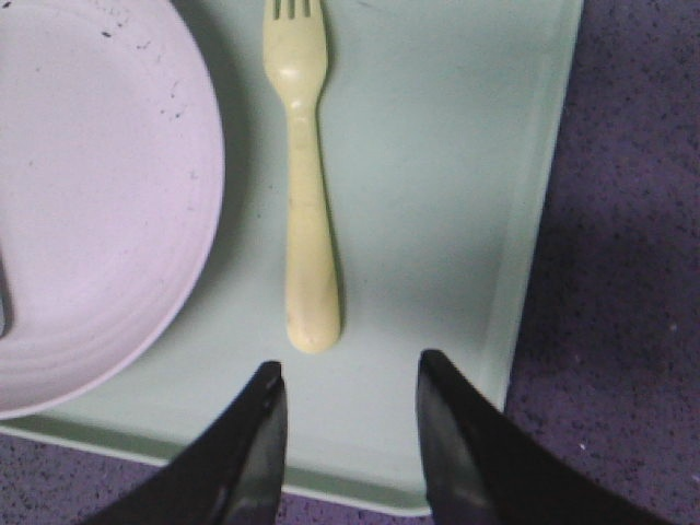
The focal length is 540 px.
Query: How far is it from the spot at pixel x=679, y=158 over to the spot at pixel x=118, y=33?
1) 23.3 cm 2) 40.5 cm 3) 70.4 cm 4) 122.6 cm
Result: 1
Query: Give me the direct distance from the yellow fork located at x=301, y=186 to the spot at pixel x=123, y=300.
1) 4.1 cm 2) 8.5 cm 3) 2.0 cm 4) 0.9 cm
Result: 2
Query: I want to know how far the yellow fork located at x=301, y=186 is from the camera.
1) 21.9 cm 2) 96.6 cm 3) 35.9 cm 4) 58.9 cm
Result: 1
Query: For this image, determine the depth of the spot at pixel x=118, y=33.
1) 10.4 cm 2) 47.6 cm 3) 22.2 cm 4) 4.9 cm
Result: 3
